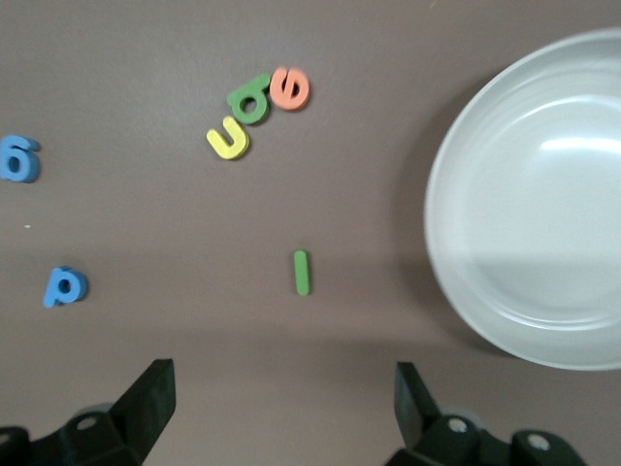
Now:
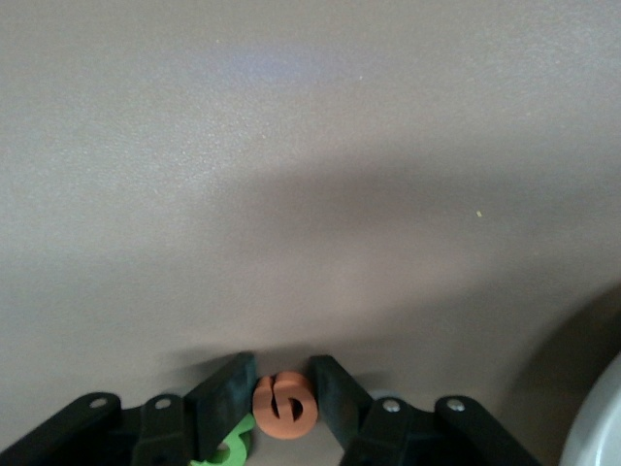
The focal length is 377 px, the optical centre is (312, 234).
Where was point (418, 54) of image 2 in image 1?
out of view
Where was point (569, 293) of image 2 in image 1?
[475, 66]
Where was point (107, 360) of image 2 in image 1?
[195, 50]
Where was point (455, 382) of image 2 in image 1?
[396, 109]
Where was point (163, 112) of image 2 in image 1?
out of view
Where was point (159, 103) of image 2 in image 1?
out of view
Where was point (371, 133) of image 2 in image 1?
out of view
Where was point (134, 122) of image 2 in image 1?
out of view
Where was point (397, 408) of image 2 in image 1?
on the gripper
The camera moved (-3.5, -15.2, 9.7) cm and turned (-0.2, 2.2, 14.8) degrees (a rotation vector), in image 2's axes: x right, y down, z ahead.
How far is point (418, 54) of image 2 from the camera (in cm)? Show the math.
Same point in image 1: out of view, so can't triangulate
Estimated depth ≈ 13.1 cm
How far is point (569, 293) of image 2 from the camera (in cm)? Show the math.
Same point in image 1: (475, 66)
Lens distortion: small
Corrected for the turn = (475, 66) rotated by (0.2, -2.2, -14.8) degrees = (411, 33)
Shift in y = 33 - 293 = -260 px
Pixels from centre = 33 - 234 = -201 px
Depth = (focal length · move down - pixels from centre · move ahead) / shift = (377 · (-15.2) - (-201) · 9.7) / (-260) = (-5730.4 - (-1949.7)) / (-260) = -3780.7 / (-260) = 14.5 cm
